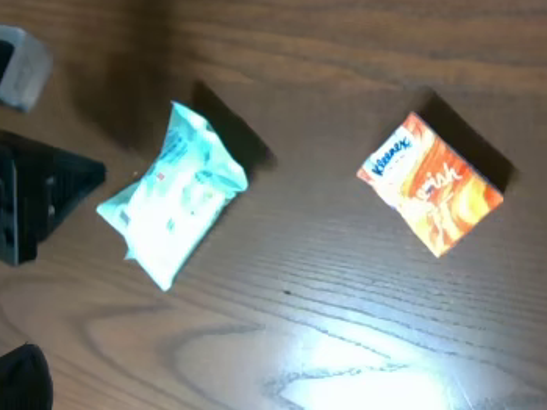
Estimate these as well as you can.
> Is the pale white-green packet at [163, 212]'s pixel x-coordinate greater than half the image width?
no
> To tow the pale white-green packet at [163, 212] closer to the centre of the photo, which side of it should the rope be tied to, left or right?
right
